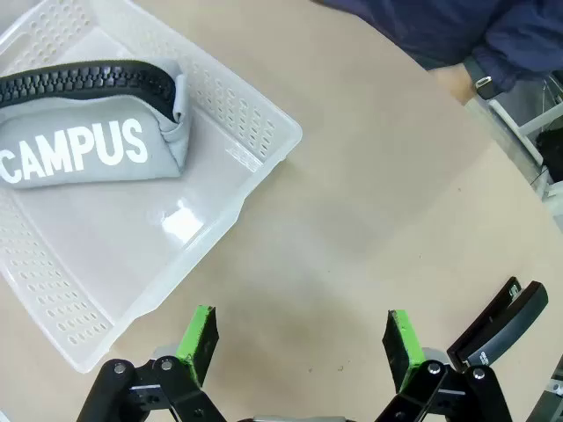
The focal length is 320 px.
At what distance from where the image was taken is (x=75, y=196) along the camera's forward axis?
253 millimetres

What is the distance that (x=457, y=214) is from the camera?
0.251 m

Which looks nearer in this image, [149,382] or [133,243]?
[149,382]

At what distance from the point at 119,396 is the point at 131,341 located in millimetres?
184

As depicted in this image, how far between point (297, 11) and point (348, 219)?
0.228 meters

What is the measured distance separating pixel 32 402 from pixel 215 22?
0.450m

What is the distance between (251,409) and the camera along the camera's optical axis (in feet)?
0.733

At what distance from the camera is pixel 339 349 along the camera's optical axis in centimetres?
23.2

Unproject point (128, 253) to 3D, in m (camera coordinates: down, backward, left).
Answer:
(0.027, -0.244, 0.121)

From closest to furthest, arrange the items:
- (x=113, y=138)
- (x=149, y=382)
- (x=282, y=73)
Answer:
(x=149, y=382)
(x=113, y=138)
(x=282, y=73)

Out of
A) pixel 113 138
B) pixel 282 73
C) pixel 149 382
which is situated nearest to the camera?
pixel 149 382

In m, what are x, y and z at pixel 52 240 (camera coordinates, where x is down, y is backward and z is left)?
(0.018, -0.245, 0.206)

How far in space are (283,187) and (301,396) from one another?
0.167m

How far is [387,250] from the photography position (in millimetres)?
245

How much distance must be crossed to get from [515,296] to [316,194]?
0.708ft

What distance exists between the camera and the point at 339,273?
242 mm

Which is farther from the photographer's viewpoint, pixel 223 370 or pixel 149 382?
pixel 223 370

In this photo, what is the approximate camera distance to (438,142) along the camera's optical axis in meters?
0.264

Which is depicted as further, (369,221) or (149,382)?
(369,221)

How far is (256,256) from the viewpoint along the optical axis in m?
0.244

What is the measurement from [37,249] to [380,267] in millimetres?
290

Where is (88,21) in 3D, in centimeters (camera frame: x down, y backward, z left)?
(-21.2, -24.9, 19.8)

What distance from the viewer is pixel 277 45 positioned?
0.282 m
